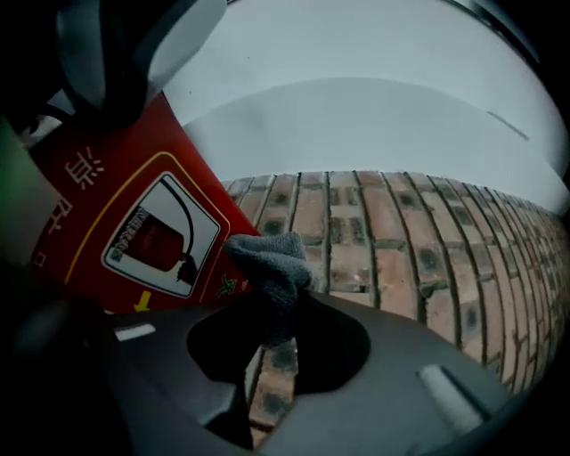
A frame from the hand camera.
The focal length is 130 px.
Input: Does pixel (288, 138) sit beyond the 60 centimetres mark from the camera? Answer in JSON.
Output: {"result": false}
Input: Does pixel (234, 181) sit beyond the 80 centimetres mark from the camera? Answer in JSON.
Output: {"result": false}
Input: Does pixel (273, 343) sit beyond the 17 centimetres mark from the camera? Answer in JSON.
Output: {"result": false}
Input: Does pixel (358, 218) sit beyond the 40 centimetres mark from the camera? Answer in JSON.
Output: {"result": false}
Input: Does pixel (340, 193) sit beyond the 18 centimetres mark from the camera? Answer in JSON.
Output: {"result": true}
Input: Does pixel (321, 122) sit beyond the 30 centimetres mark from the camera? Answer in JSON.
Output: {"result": false}
